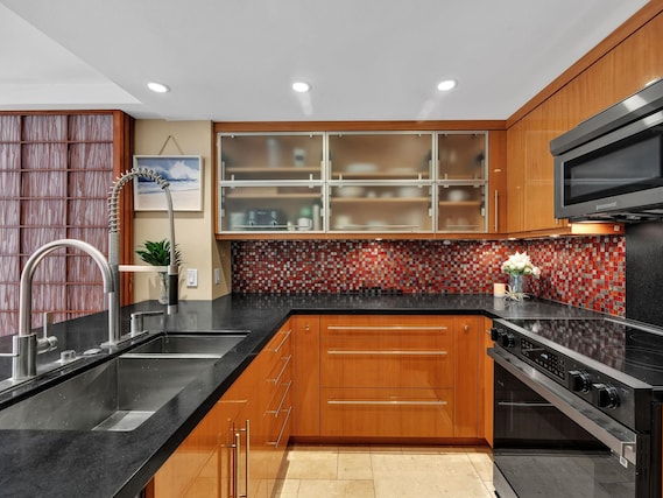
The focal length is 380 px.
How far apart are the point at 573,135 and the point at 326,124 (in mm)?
1696

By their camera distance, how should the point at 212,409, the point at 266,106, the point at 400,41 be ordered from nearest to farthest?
the point at 212,409
the point at 400,41
the point at 266,106

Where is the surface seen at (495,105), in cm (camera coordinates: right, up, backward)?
(108, 94, -247)

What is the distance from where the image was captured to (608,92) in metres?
1.67

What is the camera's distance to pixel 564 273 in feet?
8.14

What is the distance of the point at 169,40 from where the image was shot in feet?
5.79

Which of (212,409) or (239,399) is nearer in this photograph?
(212,409)

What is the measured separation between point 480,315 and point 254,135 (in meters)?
2.03

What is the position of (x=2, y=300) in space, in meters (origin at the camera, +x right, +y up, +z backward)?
(-2.28, -0.36, -2.75)

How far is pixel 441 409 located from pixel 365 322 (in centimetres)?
74

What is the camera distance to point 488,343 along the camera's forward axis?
7.45 feet

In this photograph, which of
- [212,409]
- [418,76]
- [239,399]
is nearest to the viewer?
[212,409]

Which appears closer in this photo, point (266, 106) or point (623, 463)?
point (623, 463)

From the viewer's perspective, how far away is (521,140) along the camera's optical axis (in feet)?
8.26

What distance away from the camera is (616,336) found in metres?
1.62

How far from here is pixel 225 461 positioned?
46.4 inches

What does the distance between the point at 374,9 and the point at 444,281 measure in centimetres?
212

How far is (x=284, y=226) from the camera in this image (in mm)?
2857

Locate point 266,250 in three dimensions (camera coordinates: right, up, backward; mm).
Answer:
(-533, -9, -3174)

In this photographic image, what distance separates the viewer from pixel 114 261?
4.66ft

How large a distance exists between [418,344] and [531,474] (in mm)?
966

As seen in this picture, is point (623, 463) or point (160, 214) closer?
point (623, 463)

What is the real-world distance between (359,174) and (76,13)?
1.81 metres
